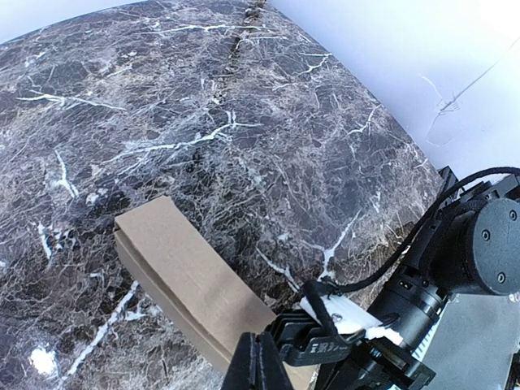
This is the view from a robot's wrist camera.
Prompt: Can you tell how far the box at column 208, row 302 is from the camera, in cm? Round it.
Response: 18 cm.

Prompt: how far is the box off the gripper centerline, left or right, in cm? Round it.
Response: Left: 3 cm.

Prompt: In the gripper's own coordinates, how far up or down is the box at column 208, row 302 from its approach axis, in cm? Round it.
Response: Down: 5 cm.

